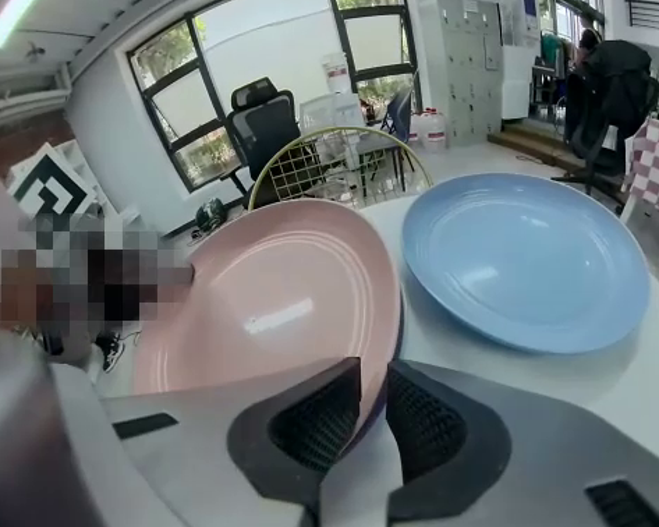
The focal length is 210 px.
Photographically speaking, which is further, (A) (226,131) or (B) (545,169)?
(A) (226,131)

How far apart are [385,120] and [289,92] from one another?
1.136 meters

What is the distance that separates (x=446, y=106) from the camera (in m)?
1.804

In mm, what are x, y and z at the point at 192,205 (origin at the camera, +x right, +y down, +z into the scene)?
(-1933, -778, 2758)

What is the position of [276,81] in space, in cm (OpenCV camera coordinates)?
(-73.3, -215.0, 208.3)

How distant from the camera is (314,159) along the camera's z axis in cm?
132.5

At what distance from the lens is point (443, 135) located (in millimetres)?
1969

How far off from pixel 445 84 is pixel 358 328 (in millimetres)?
2785

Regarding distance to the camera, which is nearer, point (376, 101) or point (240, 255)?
point (240, 255)

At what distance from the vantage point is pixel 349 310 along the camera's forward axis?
0.147m

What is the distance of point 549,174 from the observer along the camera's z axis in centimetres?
114.3

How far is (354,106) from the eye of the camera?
6.044ft

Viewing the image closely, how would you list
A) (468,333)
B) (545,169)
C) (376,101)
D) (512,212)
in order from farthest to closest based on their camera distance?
(376,101) → (545,169) → (512,212) → (468,333)

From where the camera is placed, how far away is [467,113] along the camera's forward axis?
180.6cm

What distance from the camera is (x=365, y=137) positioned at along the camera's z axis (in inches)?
72.21

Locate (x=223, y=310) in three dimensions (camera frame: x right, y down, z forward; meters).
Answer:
(-0.095, 0.041, 0.184)

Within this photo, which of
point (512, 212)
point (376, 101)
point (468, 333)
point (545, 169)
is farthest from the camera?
point (376, 101)

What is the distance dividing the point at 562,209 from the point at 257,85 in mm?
1774

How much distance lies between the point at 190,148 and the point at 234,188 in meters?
0.895

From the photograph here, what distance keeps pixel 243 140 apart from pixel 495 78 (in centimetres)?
284.6

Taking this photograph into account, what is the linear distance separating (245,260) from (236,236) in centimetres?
2.7

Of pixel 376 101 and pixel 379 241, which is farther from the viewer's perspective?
pixel 376 101

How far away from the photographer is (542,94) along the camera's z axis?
1.649 metres
